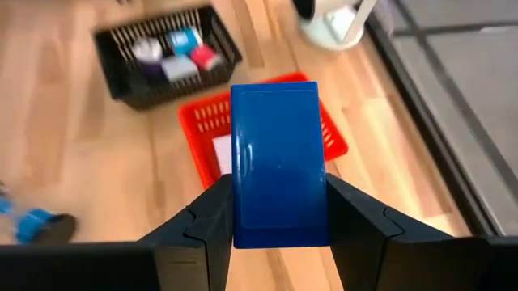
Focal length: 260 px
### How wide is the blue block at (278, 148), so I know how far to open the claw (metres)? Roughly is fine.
0.03

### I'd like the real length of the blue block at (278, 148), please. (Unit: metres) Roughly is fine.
0.06

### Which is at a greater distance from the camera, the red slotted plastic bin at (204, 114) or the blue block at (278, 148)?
red slotted plastic bin

